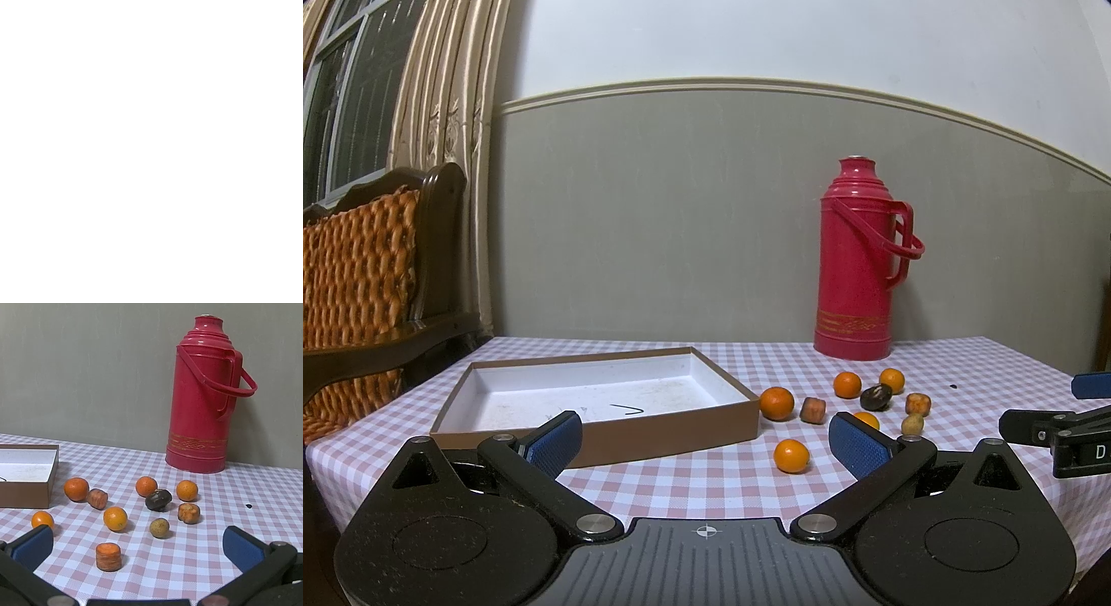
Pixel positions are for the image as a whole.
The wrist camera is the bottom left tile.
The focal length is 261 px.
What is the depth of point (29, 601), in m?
0.056
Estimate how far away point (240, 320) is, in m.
0.596
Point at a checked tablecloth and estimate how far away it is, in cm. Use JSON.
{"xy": [286, 508], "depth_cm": 43.1}
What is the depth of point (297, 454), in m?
0.669
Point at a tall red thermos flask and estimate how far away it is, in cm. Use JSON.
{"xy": [204, 410], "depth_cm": 54.5}
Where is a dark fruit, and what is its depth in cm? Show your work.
Position in the image: (158, 500)
Opposite edges: (149, 510), (168, 491)
Apparent span = √((168 − 149)² + (510 − 491)²) = 27 px
True span ≈ 4.2 cm
Depth = focal length × true span / apparent span = 261 × 4.2 / 27 = 40.6 cm
